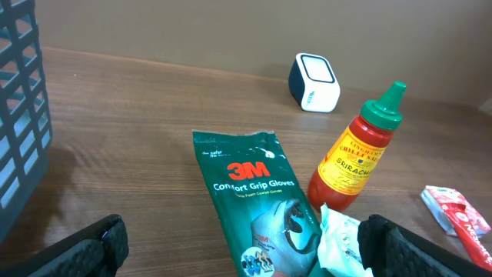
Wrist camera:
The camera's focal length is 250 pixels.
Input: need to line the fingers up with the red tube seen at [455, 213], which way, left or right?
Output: right
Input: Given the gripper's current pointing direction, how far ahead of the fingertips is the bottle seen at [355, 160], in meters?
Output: 0.173 meters
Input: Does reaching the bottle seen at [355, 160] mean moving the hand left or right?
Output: right
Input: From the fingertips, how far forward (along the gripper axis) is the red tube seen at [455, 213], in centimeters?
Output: 19.9 centimeters
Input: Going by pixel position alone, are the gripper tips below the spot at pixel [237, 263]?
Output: no
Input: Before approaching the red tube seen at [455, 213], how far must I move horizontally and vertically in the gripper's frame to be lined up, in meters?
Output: right: 0.298 meters, then down: 0.178 meters
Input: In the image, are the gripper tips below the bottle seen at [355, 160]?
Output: yes
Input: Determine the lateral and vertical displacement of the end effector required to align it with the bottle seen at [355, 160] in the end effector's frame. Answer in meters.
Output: right: 0.124 meters, then down: 0.074 meters
